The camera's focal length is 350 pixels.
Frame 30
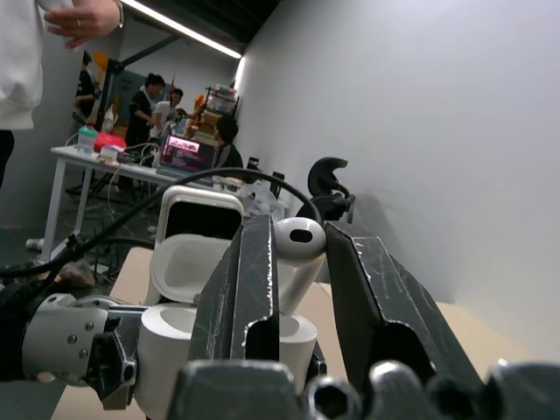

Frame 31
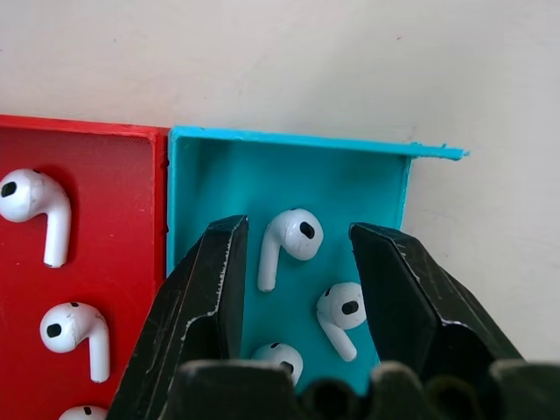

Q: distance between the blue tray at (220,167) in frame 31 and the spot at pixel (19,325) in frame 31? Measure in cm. 9.0 cm
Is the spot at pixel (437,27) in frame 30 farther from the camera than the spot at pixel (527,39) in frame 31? Yes
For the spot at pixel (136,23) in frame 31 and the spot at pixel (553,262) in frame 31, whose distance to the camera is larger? The spot at pixel (553,262) in frame 31
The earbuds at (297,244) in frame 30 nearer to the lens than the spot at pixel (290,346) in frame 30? Yes
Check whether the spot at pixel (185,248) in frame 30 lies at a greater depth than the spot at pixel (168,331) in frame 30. Yes
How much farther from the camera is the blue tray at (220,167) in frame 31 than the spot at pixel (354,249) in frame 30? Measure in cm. 3.5 cm
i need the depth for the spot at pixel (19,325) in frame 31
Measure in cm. 11.8 cm
